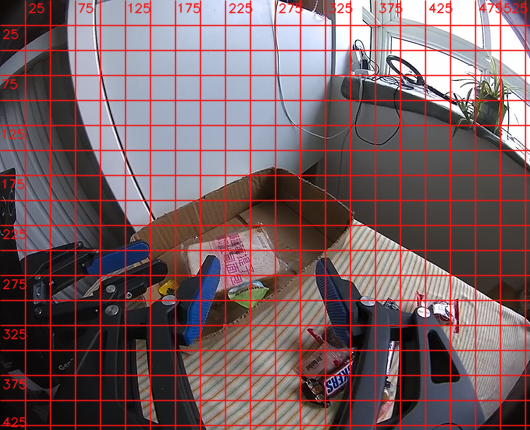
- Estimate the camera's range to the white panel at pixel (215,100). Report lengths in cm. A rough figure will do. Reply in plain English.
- Close to 31 cm.
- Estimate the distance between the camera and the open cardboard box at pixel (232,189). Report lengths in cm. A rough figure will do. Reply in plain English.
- Close to 31 cm.
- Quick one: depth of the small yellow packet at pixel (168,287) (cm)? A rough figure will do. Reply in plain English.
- 23 cm, roughly.
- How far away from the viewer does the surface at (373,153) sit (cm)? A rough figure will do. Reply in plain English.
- 57 cm.
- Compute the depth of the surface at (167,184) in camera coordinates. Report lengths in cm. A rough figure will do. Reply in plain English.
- Around 31 cm.
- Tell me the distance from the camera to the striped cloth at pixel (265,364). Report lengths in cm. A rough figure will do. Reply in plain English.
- Somewhere near 17 cm.
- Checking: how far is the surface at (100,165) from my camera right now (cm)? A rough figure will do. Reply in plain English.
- Roughly 20 cm from the viewpoint.
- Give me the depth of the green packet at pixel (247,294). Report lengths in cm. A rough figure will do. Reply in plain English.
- I'd estimate 17 cm.
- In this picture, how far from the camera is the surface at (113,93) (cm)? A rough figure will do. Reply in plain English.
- Around 17 cm.
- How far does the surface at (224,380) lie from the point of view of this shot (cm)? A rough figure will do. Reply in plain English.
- Approximately 15 cm.
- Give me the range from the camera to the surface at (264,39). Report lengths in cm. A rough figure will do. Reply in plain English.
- About 30 cm from the camera.
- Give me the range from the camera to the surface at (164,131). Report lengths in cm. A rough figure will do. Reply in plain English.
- Roughly 26 cm from the viewpoint.
